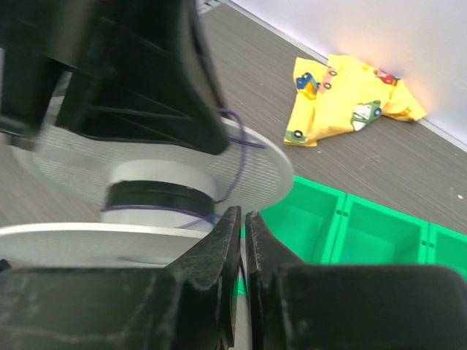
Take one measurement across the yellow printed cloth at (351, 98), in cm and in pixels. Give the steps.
Real size ≈ 23.6 cm
Endpoints: (295, 102), (411, 94)
Size in the image = √((411 - 295)² + (102 - 94)²) = 116 px
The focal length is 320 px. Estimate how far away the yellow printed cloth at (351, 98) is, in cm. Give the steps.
Depth = focal length × real size / size in the image = 320 × 23.6 / 116 = 65.1 cm
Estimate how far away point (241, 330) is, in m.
0.430
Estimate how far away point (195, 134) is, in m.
0.159
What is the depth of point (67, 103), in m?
0.118
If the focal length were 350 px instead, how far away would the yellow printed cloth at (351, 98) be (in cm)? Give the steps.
Depth = focal length × real size / size in the image = 350 × 23.6 / 116 = 71.2 cm
